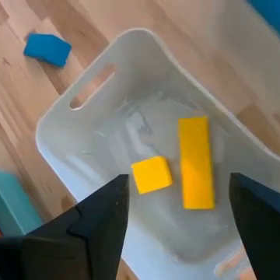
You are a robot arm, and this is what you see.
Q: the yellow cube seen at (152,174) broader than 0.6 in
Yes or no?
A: yes
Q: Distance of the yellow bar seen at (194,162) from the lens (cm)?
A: 24.9 cm
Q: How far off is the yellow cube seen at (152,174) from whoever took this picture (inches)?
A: 9.9 in
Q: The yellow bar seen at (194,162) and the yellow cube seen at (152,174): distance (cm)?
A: 4.3 cm
